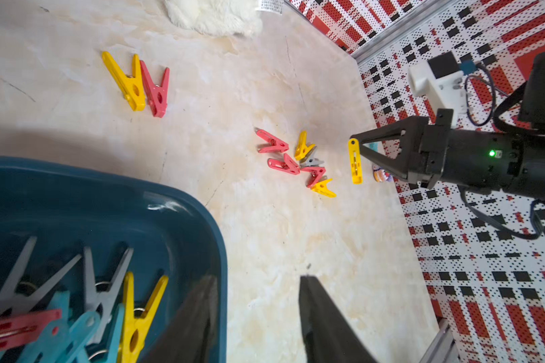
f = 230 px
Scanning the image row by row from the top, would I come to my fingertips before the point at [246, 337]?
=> Yes
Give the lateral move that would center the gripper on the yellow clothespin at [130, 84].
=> 11.5cm left
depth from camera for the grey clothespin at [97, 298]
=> 14.7cm
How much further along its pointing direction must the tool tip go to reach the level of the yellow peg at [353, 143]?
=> 21.8cm
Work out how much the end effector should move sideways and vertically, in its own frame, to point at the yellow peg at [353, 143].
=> 12.9cm right; 3.0cm down
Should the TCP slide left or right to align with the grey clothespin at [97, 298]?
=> Left
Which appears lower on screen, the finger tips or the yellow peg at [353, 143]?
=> The finger tips
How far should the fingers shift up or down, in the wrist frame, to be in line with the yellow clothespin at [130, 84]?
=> 5.2cm up
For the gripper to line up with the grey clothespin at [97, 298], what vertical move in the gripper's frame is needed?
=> 5.3cm down
